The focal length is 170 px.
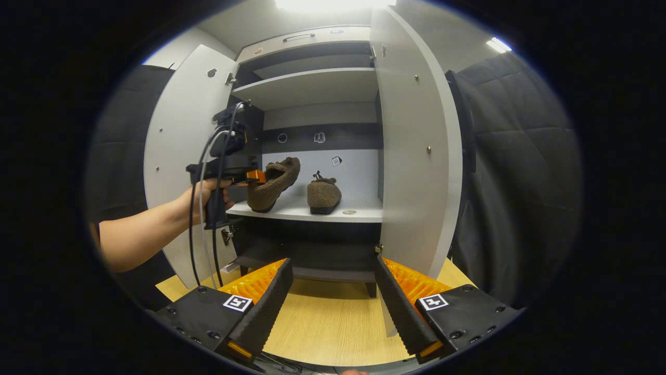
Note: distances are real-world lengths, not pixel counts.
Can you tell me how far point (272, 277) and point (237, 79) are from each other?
0.675 meters

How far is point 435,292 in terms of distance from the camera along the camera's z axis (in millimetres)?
73

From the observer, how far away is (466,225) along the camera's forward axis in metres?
0.813

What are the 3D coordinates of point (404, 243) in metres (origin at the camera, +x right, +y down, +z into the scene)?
(0.096, 0.082, 0.206)

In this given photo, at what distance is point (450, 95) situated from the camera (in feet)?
0.292

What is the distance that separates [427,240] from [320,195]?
1.021ft

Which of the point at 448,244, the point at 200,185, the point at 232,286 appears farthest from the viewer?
the point at 200,185

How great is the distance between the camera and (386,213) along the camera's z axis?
13.57 inches

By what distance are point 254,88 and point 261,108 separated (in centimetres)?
20.4

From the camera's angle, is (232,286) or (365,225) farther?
(365,225)

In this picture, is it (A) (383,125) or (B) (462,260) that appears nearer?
(A) (383,125)

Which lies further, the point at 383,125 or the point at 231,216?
the point at 231,216

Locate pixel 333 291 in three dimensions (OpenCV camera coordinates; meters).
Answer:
(-0.005, 0.379, 0.461)

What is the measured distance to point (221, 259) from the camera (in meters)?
0.388

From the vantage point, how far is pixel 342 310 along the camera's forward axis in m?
0.370

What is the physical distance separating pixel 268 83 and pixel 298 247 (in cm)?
66.0

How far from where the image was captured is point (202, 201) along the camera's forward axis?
22.7cm

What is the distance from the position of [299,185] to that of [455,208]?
646 mm

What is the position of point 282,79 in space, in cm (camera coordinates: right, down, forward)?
(-16.6, -40.0, 39.2)

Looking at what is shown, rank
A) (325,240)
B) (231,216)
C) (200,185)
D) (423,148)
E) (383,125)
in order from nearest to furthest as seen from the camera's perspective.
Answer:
(423,148) < (200,185) < (383,125) < (231,216) < (325,240)

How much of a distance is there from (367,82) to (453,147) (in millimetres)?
492

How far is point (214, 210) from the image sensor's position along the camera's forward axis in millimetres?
244

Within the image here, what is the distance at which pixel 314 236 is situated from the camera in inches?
26.41
